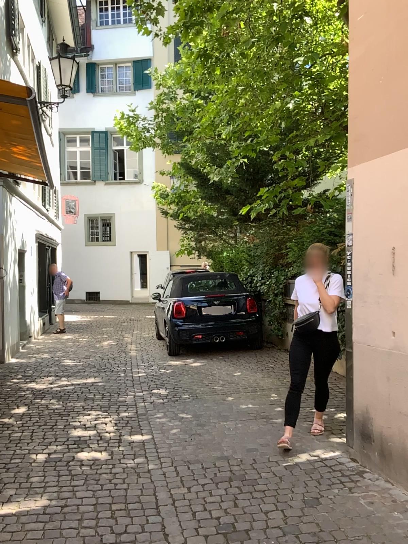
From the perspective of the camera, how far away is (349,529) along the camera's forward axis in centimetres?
293

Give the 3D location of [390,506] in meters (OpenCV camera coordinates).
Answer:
(1.10, 1.39, 3.18)

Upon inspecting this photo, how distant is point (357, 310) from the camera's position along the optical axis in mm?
3950

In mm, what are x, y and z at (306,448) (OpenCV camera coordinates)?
(803, 1382, 4237)

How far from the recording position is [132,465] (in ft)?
13.1

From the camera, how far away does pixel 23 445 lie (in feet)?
14.6

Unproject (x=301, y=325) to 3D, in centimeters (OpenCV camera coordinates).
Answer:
(80, 44, 445)

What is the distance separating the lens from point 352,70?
4044mm

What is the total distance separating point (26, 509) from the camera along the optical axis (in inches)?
128

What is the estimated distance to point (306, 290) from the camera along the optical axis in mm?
4492

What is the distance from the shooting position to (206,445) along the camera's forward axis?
4.40 meters

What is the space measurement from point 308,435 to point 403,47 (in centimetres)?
298

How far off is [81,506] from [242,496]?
100cm

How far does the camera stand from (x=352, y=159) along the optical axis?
4053 mm
